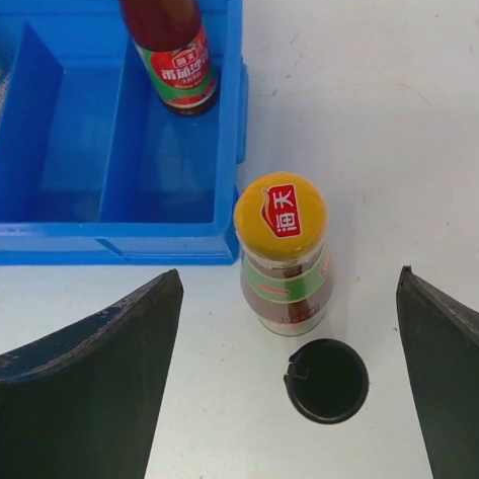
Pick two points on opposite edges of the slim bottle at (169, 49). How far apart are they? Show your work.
Real size: about 4.8 cm
Opposite edges: (142, 58), (207, 39)
Size in pixels = sqrt((207 - 142)^2 + (58 - 39)^2) = 68 px
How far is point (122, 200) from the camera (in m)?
0.321
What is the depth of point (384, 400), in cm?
30.7
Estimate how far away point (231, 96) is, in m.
0.290
